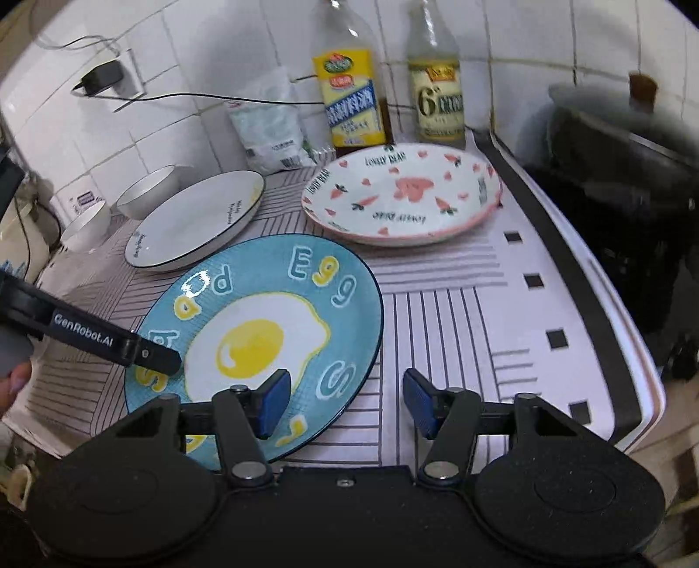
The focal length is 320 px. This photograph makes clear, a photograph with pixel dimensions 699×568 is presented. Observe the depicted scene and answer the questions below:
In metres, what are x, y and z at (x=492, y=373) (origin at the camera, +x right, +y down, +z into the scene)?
(0.091, 0.044, 0.183)

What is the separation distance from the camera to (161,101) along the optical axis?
389 millimetres

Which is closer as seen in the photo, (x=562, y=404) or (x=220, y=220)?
(x=562, y=404)

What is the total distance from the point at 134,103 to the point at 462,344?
23.35 inches

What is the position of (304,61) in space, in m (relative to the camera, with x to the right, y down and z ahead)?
(-0.056, -0.339, 0.360)

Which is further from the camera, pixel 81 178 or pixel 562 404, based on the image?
pixel 81 178

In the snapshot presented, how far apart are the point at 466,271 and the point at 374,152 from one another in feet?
0.674

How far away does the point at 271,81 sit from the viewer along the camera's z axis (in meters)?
0.363

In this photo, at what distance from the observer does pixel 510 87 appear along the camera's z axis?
14.02 inches

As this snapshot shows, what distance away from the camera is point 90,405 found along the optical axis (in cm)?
22.6

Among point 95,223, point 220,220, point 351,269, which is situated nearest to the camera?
point 351,269

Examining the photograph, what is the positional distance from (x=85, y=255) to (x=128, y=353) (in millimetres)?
474

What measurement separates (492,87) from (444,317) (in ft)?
1.262

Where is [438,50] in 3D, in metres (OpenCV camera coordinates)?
(0.107, -0.288, 0.275)

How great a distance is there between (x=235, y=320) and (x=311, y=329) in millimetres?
67

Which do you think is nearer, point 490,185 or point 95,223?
point 490,185

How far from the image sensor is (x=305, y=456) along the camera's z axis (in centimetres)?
17.0

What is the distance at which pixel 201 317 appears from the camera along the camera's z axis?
0.256m

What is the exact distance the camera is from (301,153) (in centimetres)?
42.2

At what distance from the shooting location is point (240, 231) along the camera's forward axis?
0.352 metres

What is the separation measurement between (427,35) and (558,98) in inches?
7.02

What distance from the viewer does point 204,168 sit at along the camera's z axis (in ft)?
1.609

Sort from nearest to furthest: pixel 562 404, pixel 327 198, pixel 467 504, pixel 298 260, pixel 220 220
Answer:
pixel 467 504
pixel 562 404
pixel 298 260
pixel 327 198
pixel 220 220
